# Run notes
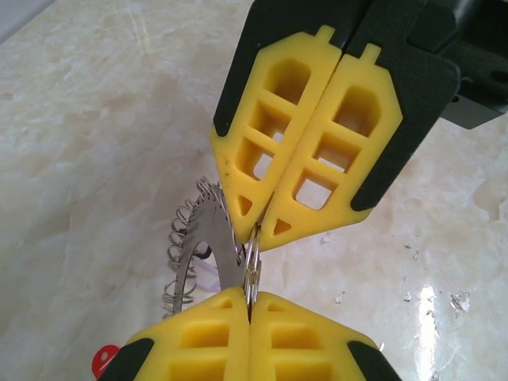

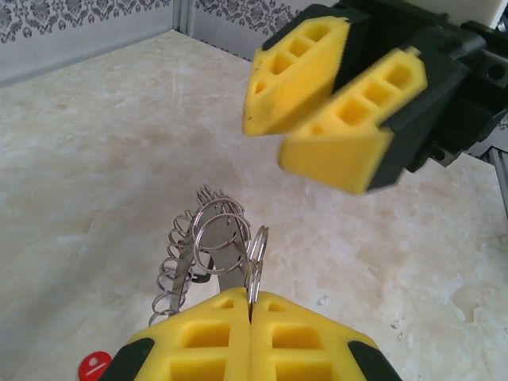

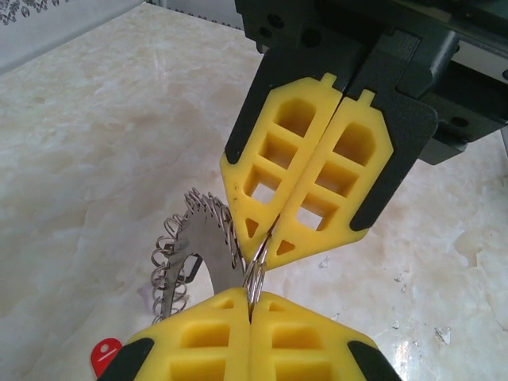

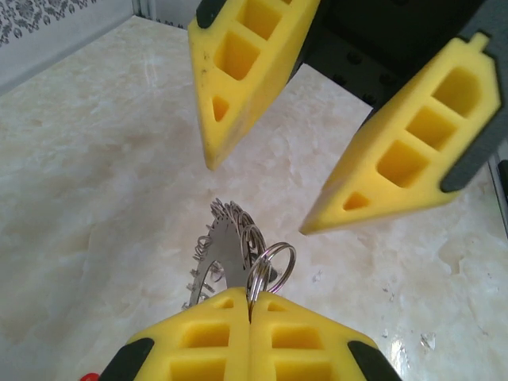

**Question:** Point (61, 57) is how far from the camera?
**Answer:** 53.5 cm

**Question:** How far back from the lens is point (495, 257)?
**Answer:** 35.9 cm

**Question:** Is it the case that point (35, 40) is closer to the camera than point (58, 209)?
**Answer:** no

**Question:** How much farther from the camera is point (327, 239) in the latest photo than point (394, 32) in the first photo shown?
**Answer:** 27.9 cm

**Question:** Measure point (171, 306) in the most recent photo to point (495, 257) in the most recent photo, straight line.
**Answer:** 36.6 cm

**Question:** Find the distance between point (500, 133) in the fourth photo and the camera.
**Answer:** 7.7 cm

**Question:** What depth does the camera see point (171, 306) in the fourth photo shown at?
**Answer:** 28.2 cm

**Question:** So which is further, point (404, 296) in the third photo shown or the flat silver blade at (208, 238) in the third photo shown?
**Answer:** point (404, 296) in the third photo shown

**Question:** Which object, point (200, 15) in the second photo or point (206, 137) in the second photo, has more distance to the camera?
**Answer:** point (200, 15) in the second photo

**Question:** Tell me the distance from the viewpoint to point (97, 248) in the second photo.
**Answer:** 28.6 cm

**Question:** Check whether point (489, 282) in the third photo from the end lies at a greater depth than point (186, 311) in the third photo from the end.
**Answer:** yes

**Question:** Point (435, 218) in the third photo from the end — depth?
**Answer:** 42.0 cm

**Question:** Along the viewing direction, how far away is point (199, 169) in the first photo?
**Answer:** 31.7 cm

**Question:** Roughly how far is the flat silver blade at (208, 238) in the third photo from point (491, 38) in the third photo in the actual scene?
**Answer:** 12.2 cm

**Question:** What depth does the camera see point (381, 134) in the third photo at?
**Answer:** 8.8 cm

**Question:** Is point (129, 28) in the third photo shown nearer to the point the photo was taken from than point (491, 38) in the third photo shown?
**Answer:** no

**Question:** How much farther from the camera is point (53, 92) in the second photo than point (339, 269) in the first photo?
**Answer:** 17.7 cm

